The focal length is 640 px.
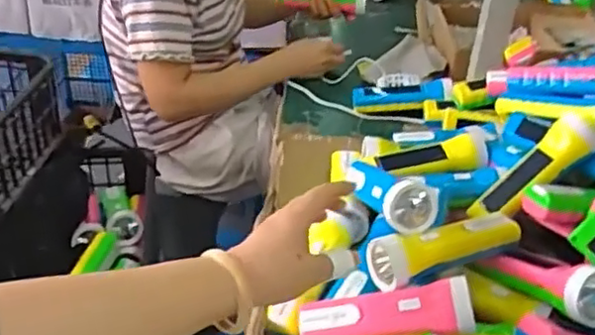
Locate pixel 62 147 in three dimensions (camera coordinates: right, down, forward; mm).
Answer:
(-387, -34, 1057)

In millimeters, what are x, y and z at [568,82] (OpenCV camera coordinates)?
(335, -105, 778)

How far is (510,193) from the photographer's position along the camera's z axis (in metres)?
0.726

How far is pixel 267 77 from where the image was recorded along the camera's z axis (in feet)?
3.708

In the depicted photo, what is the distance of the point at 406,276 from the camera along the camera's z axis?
0.613 meters

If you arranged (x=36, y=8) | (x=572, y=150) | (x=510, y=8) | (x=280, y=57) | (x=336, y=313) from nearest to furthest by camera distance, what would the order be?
(x=336, y=313) < (x=572, y=150) < (x=510, y=8) < (x=280, y=57) < (x=36, y=8)

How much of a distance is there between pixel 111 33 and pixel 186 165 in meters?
0.277

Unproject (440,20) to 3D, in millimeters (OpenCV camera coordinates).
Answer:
(294, -303, 1302)

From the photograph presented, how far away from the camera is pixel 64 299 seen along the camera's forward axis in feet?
1.352

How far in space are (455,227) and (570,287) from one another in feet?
0.415

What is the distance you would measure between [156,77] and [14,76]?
258 millimetres

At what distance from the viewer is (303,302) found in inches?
24.93

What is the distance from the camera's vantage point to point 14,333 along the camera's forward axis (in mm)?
392

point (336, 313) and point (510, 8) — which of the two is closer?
point (336, 313)

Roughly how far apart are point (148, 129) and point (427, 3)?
709 millimetres

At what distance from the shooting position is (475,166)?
80.1 cm

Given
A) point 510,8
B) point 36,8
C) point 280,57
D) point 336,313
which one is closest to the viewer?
point 336,313

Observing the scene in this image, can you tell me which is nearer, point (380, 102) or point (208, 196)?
point (380, 102)

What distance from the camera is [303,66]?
113.7 cm

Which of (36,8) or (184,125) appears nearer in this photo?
(184,125)

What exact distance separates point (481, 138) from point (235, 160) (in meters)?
0.533

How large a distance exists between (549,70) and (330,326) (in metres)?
0.442

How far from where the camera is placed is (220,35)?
1.139m
